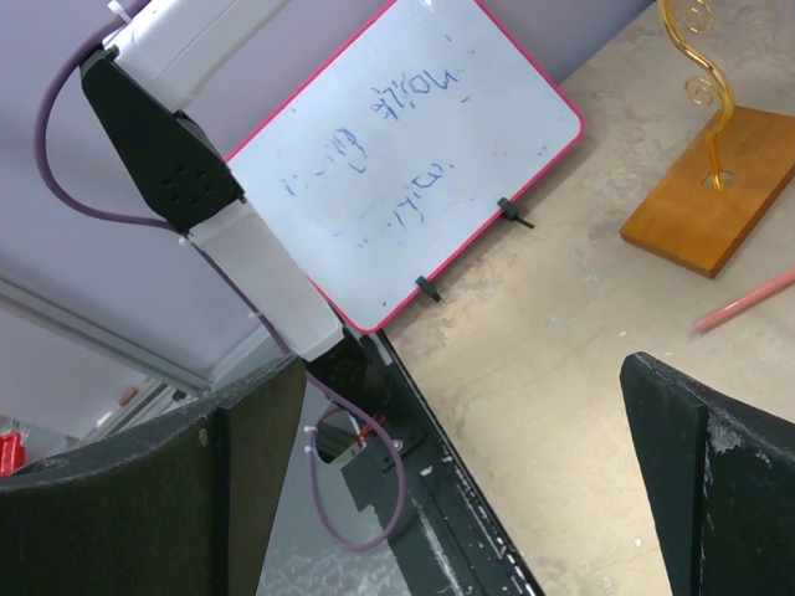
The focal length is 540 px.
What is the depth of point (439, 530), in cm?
56.8
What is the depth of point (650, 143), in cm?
70.4
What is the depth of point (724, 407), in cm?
10.0
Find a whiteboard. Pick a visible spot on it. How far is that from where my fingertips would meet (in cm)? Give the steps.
Where the fingertips would meet: pixel (461, 361), depth ~ 15.0 cm
Whiteboard: pixel (429, 123), depth ~ 70.9 cm
Ahead = object depth - fingertip depth = 70.9 - 15.0 = 55.9 cm
Right of the fingertips ~ -4.8 cm
Down from the fingertips ~ -25.6 cm
Distance = sqrt(ahead**2 + right**2 + down**2) = sqrt(55.9**2 + (-4.8)**2 + (-25.6)**2) = 61.7 cm
